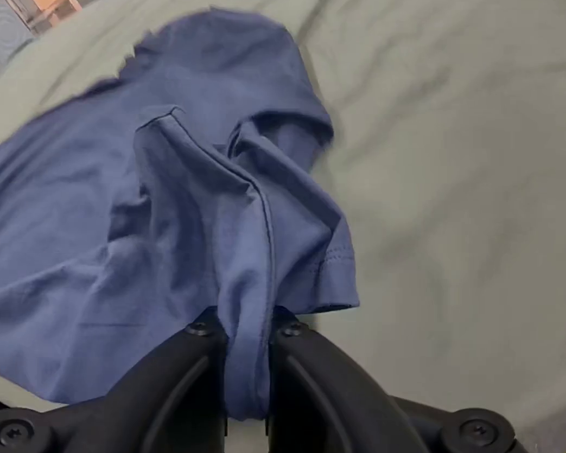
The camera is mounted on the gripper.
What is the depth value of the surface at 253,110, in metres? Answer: 0.211 metres, roughly.
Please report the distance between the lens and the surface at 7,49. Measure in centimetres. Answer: It's about 165.0 centimetres away.
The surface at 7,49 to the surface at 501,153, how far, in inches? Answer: About 130.3 inches, straight-line.
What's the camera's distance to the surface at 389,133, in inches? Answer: Maybe 8.5 inches.
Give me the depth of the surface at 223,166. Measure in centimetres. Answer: Roughly 13.4 centimetres from the viewpoint.
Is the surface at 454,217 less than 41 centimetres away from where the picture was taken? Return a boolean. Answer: True
